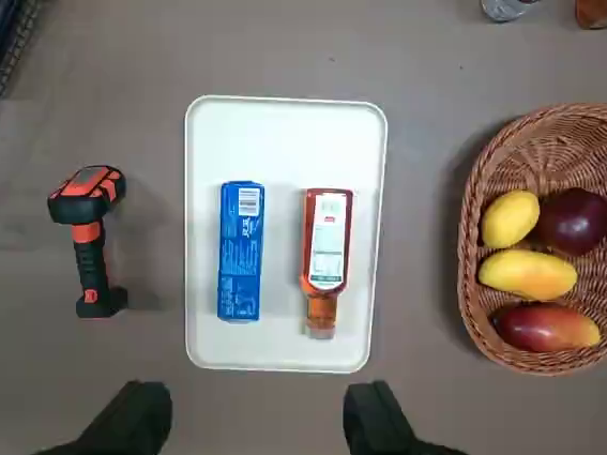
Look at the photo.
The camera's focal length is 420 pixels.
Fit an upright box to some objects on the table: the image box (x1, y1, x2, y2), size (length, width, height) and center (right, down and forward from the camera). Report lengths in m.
- orange black power drill: [48, 166, 127, 318]; [0.186, 0.065, 0.090]; [-0.266, 0.016, 0.519] m
- brown bottle: [300, 188, 353, 338]; [0.193, 0.058, 0.062]; [0.026, 0.046, 0.549] m

